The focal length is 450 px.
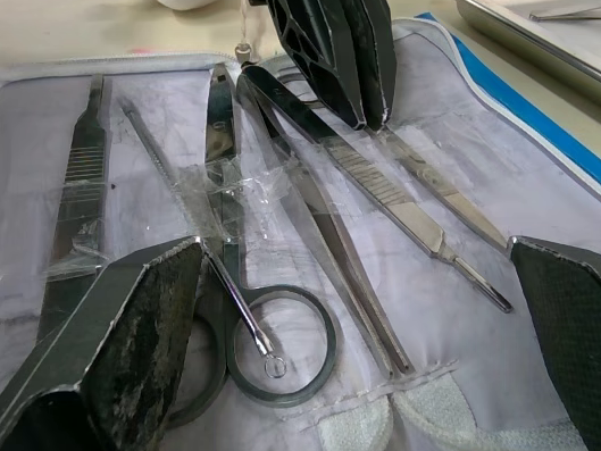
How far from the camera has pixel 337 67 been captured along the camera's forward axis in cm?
13.0

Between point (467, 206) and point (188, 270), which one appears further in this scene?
point (467, 206)

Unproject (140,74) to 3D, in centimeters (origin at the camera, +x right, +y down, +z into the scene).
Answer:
(-6.1, -5.8, 17.0)

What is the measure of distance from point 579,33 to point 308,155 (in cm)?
19.2

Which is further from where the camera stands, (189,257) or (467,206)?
(467,206)

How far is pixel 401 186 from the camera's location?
0.13 meters

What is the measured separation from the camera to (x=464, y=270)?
108mm

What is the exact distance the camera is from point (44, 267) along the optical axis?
10.5cm

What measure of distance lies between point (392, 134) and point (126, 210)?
0.09 metres

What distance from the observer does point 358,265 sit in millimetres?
110

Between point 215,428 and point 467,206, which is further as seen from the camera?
point 467,206

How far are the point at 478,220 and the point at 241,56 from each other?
119 millimetres

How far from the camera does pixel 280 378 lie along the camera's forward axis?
92 mm

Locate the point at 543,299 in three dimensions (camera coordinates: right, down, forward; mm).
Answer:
(47, 14, 84)

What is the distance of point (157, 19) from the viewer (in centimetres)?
22.9

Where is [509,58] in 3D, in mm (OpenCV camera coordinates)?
(95, -76, 196)

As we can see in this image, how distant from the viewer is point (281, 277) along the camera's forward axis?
0.11 meters

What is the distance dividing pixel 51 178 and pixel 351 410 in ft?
0.34

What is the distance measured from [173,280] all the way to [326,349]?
0.121 ft

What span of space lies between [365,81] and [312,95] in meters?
0.03

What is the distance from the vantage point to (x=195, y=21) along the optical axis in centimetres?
22.8
